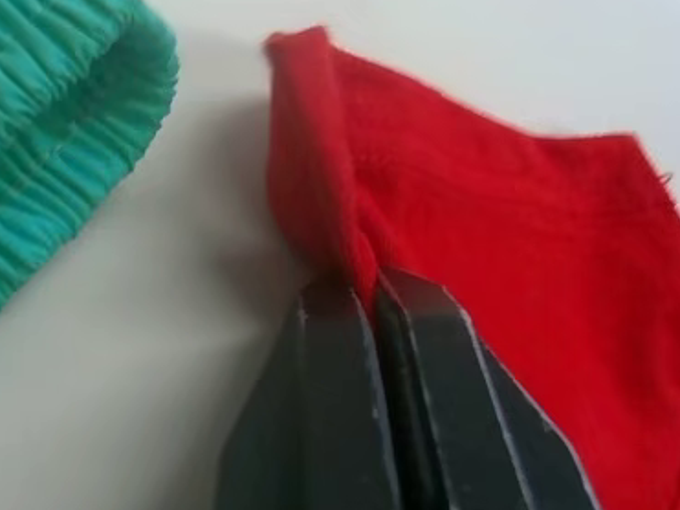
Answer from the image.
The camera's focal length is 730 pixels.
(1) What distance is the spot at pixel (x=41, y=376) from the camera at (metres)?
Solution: 0.076 m
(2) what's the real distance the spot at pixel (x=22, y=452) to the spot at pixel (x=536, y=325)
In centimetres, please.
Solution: 7.6 cm
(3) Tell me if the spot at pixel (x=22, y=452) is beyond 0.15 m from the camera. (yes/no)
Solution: No
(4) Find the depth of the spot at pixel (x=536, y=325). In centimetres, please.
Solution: 11.4 cm
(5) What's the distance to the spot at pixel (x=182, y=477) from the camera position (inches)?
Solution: 3.1 in
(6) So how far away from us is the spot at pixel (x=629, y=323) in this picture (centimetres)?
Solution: 12.2 cm
